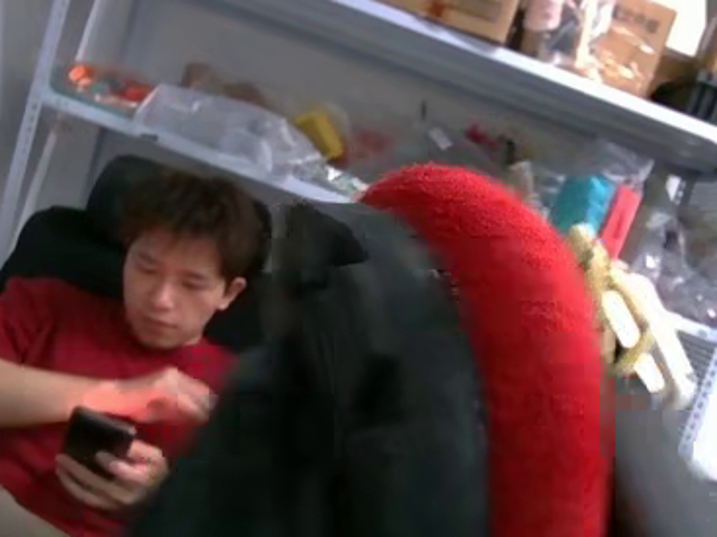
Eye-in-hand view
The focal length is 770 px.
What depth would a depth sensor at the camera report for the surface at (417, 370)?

The surface at (417, 370) appears at a camera distance of 63 millimeters.

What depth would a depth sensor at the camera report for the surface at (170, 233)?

The surface at (170, 233) appears at a camera distance of 1002 millimeters.

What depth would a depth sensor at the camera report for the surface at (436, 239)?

The surface at (436, 239) appears at a camera distance of 71 millimeters.

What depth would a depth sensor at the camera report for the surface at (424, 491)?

The surface at (424, 491) appears at a camera distance of 59 millimeters.

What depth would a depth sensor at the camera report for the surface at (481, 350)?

The surface at (481, 350) appears at a camera distance of 63 millimeters.

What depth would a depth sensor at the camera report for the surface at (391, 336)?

The surface at (391, 336) appears at a camera distance of 65 millimeters.

